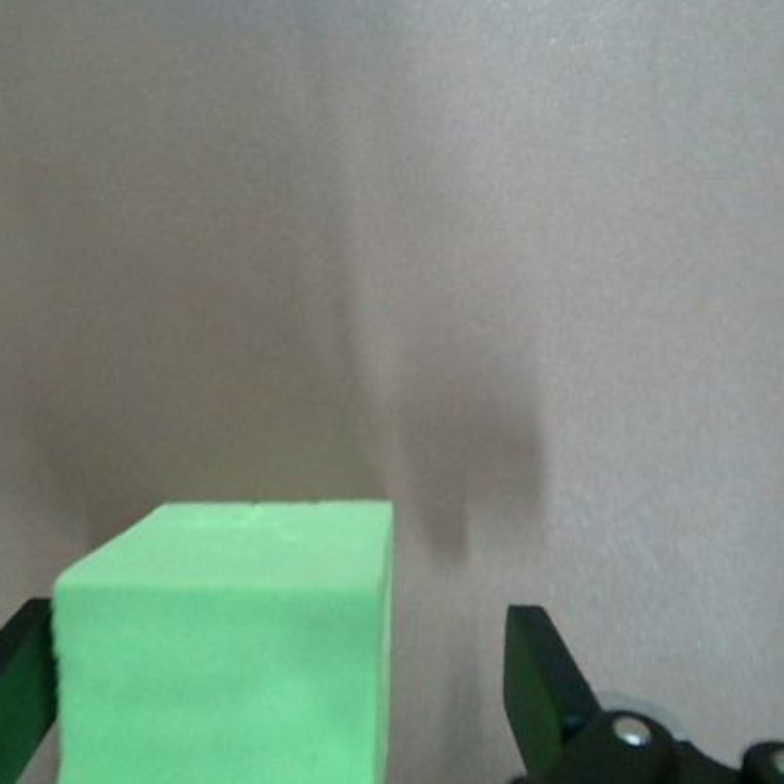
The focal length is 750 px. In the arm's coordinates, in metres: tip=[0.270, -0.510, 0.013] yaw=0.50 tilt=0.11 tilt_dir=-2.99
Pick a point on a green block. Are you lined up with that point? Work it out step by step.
Green block: pixel (223, 631)
Where the gripper would land: (287, 643)
Gap right in the image ≈ -0.003 m
Gap up in the image ≈ 0.019 m
Image right, in the arm's axes = (cos(yaw), sin(yaw)) = (cos(0.50), sin(0.50)) = (0.878, 0.479)
Image up, in the arm's axes = (-sin(yaw), cos(yaw)) = (-0.479, 0.878)
Move = gap right × image right + gap up × image up = -0.003 × (0.878, 0.479) + 0.019 × (-0.479, 0.878) = (-0.012, 0.015) m
Target = tip + move = (0.270, -0.510) + (-0.012, 0.015) = (0.258, -0.495) m
Distance to move = √((-0.012)² + 0.015²) = 0.019 m
Lined up (within 0.02 m)? 0.019 < 0.02, so yes
